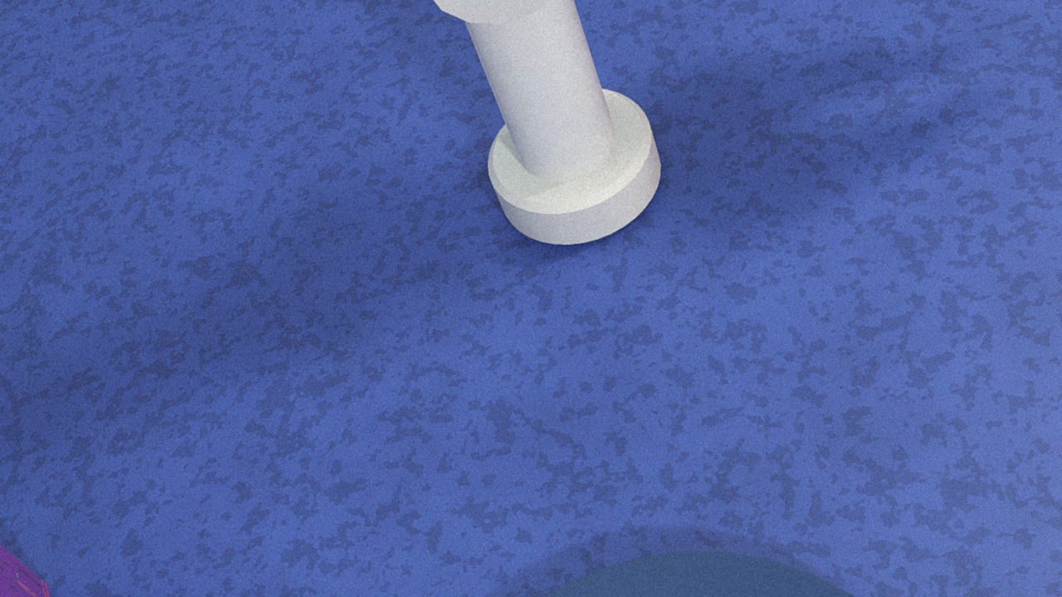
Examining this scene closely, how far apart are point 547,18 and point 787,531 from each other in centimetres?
27.4

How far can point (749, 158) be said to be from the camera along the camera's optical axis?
32.71 inches

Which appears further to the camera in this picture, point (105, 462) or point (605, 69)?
point (605, 69)

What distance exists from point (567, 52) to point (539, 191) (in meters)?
0.092

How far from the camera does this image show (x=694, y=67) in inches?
34.88

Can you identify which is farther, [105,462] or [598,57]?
[598,57]

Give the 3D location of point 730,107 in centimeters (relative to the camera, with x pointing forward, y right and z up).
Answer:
(85.8, 11.7, 11.2)

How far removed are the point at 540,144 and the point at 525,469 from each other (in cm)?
17.5

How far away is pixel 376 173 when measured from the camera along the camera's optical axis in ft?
2.963

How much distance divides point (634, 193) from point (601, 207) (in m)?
0.022

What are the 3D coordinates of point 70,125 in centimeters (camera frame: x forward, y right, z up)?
(101.1, -31.7, 11.9)

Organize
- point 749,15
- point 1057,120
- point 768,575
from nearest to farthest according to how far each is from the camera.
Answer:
point 768,575 → point 1057,120 → point 749,15

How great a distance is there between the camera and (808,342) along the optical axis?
74.6 cm

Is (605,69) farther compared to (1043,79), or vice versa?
(605,69)

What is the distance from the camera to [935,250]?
760 millimetres

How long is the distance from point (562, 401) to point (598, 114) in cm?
15.6

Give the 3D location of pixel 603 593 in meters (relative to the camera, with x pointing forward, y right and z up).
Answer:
(0.669, 0.033, -0.134)

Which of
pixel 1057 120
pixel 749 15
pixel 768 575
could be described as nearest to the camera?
pixel 768 575

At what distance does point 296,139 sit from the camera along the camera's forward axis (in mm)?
941

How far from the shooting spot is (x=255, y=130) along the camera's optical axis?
95.7 cm

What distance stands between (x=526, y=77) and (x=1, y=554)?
1.171ft

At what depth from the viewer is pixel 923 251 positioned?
0.761 m

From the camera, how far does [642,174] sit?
809 millimetres
